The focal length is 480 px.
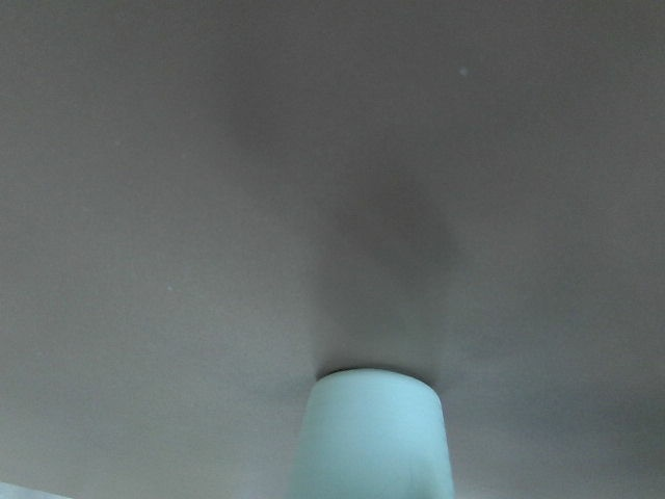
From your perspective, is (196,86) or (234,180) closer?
(196,86)

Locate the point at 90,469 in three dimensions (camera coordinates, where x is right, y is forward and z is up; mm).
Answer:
(-248, 493, -222)

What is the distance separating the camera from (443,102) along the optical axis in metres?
0.094

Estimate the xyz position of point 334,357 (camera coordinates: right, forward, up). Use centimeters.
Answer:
(0.0, 19.7, -4.3)

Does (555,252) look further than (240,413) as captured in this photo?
No

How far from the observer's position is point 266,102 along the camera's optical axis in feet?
0.323

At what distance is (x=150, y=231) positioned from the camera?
14.0cm

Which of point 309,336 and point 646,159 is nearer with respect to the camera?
point 646,159

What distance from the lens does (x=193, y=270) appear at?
154mm

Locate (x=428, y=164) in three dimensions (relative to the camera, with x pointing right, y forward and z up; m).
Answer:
(0.021, 0.107, 0.019)

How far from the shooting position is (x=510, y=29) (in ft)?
0.265

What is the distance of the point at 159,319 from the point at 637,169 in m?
0.162

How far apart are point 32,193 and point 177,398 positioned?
16.5 centimetres

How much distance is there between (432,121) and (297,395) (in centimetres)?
17.7

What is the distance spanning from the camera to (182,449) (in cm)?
36.8

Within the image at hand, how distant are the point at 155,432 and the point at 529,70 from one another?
334mm

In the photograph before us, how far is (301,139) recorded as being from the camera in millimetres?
105

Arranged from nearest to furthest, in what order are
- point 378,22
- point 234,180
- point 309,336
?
point 378,22, point 234,180, point 309,336

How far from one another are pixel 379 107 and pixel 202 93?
36mm

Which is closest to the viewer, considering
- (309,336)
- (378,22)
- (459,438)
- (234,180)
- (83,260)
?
(378,22)

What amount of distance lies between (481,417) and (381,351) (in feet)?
0.269

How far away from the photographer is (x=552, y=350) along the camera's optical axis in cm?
17.1

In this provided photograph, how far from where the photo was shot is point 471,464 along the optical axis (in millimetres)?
307
